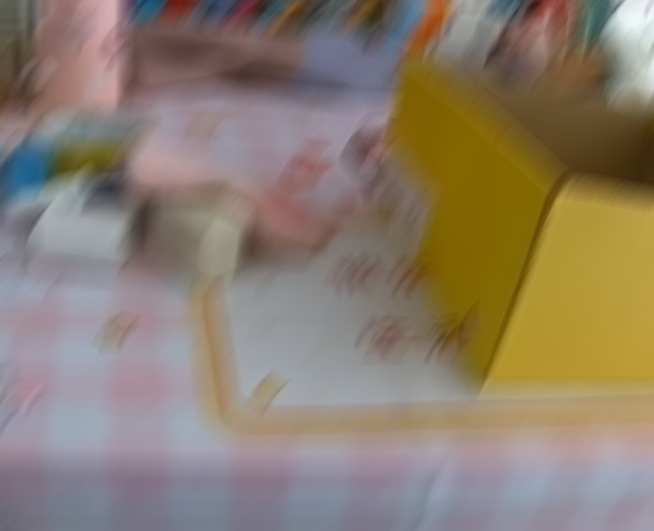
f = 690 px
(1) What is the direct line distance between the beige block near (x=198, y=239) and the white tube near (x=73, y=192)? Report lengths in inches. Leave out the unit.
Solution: 4.0
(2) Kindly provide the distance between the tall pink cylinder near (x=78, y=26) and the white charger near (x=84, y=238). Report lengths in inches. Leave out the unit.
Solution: 11.1
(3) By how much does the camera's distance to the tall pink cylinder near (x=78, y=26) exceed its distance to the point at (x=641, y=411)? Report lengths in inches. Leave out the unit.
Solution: 7.6
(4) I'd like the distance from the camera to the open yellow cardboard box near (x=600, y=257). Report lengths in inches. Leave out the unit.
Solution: 12.4
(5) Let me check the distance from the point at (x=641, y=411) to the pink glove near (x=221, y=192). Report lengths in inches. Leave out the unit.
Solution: 10.6
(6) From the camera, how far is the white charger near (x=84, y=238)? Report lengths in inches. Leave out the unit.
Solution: 14.5
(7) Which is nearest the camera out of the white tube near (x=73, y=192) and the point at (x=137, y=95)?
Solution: white tube near (x=73, y=192)
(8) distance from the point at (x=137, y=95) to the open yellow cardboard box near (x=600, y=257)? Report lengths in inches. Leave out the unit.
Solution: 19.1
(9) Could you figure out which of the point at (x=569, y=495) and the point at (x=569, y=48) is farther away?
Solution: point at (x=569, y=48)
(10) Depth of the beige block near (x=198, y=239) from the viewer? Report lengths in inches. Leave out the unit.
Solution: 14.6
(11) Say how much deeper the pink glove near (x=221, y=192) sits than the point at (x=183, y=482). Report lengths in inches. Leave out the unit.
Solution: 4.4
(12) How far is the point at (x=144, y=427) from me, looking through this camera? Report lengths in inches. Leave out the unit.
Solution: 11.2
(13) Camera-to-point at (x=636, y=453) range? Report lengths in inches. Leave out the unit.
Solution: 13.1
